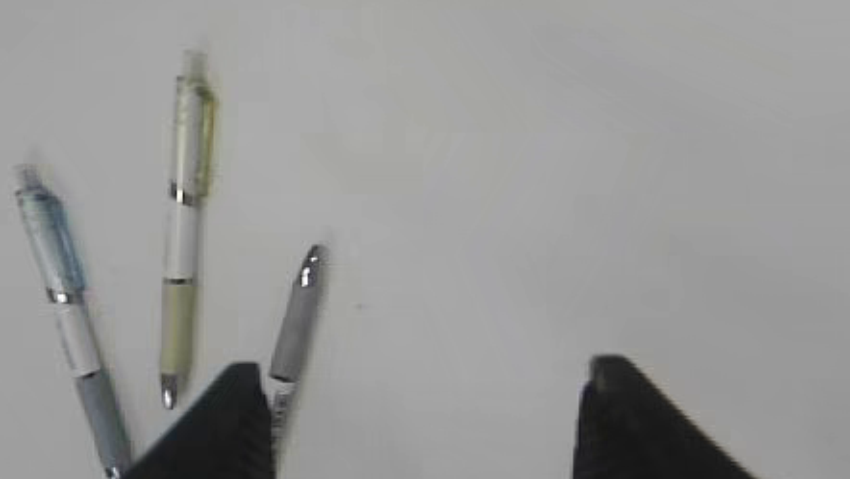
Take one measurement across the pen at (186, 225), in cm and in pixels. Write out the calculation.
Physical span ~ 14.8 cm
Endpoints: (174, 407), (198, 52)
Span in the image = sqrt((198 - 174)**2 + (407 - 52)**2) = 356 px
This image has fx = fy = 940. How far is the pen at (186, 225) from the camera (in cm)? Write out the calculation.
Depth = focal length * physical span / span in the image = 940 * 14.8 / 356 = 39.1 cm
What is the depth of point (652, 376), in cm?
35.4
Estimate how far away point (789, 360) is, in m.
0.343
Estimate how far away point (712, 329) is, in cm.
34.8
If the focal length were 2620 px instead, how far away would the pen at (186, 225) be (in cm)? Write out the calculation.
Depth = focal length * physical span / span in the image = 2620 * 14.8 / 356 = 108.9 cm
